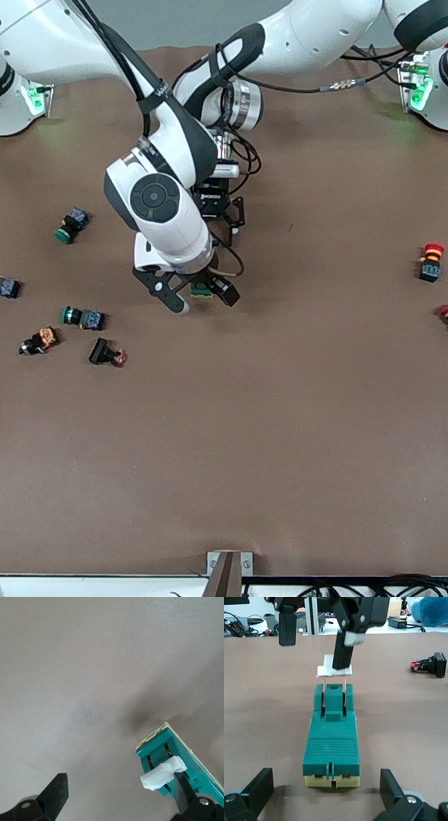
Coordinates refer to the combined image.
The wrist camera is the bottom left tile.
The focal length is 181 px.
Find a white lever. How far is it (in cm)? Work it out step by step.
Location: (163, 773)
Endpoints: (144, 787), (182, 760)
Apparent span = √((182 - 144)² + (787 - 760)²) = 47 px
Physical span ≈ 4.1 cm
Distance from the camera = focal length × physical span / apparent span = 181 × 4.1 / 47 = 15.8 cm
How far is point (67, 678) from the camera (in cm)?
20.5
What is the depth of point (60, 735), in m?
0.224
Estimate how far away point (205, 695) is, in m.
0.192
